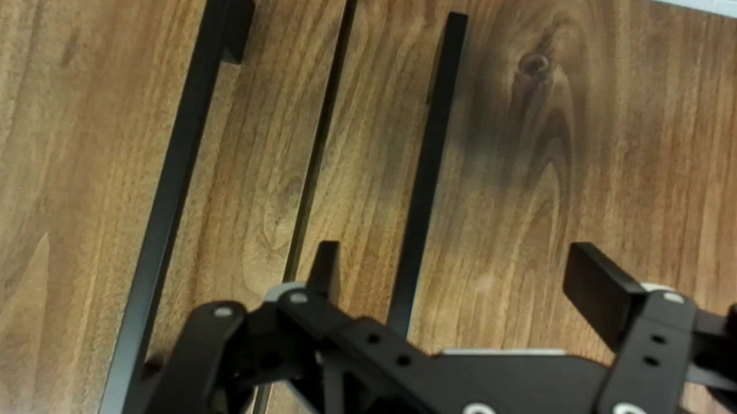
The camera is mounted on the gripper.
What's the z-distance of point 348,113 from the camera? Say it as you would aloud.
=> eight inches
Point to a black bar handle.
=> 428,172
